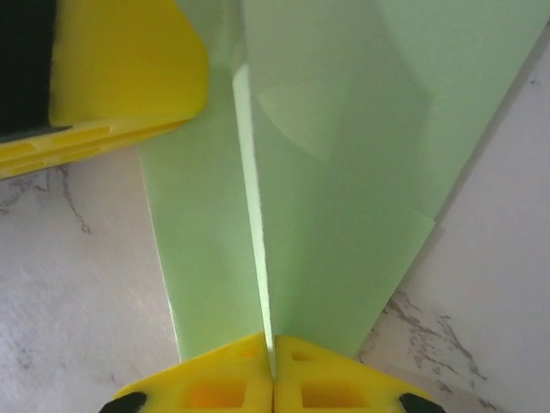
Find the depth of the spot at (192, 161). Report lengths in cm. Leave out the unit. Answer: 10.7
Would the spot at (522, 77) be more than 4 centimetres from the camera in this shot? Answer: yes
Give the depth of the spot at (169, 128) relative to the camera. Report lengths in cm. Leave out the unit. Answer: 10.2
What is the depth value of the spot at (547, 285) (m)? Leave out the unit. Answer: 0.081
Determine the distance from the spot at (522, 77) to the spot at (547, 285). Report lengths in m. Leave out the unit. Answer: 0.045
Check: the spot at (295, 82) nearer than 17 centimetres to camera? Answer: yes
